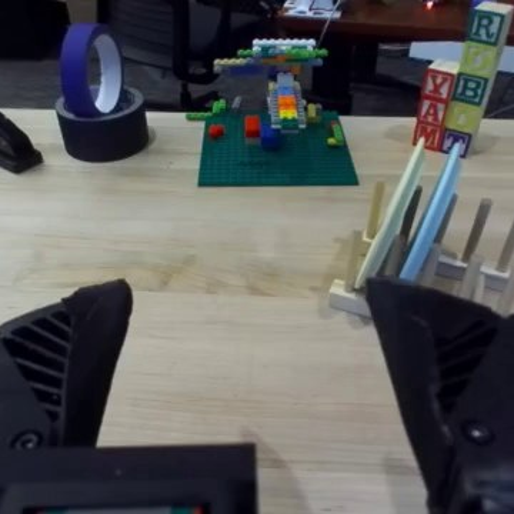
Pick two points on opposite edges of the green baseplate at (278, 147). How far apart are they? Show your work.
True size ≈ 15.8 cm
Opposite edges: (201, 149), (345, 147)
Size in pixels = √((345 − 201)² + (149 − 147)²) = 144 px
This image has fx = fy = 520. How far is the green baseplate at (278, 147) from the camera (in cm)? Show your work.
Distance = focal length × true size / size in pixels = 520 × 15.8 / 144 = 57.1 cm
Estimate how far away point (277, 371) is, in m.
0.35
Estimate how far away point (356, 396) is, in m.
0.33
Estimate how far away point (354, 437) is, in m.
0.31
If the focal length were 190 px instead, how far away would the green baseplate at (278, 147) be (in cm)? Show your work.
Distance = focal length × true size / size in pixels = 190 × 15.8 / 144 = 20.8 cm
